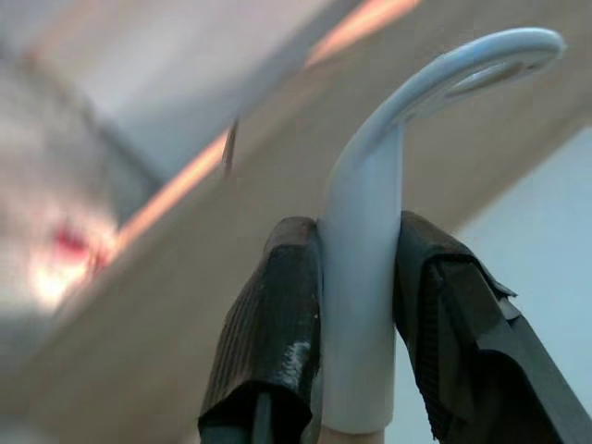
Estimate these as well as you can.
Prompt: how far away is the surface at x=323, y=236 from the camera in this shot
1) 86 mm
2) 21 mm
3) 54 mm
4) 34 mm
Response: 1

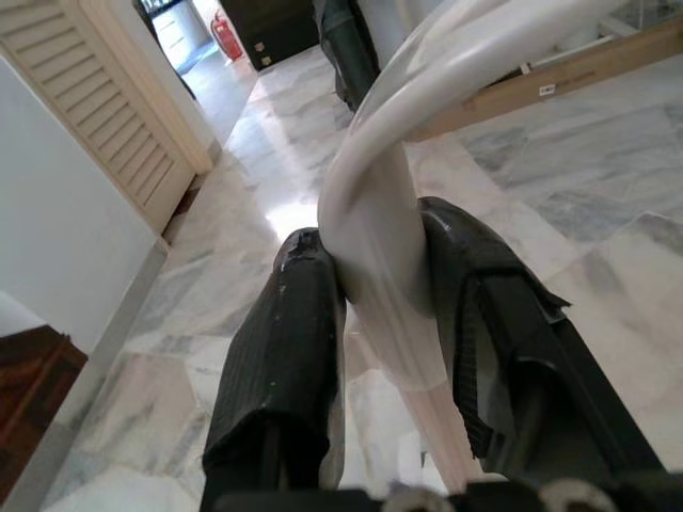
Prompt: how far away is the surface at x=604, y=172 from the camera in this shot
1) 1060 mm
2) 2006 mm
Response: 1

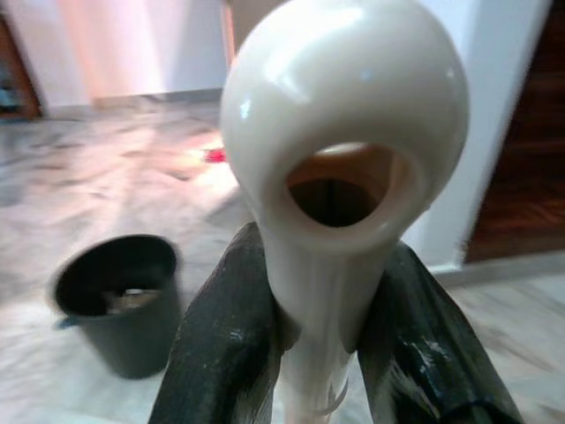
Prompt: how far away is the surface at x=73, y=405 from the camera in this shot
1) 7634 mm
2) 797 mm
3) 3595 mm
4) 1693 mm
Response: 2

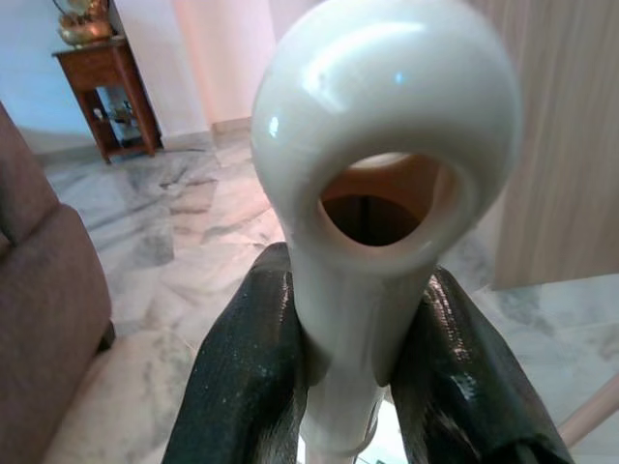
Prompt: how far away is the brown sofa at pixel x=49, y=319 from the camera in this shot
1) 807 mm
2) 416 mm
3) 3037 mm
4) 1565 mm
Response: 1

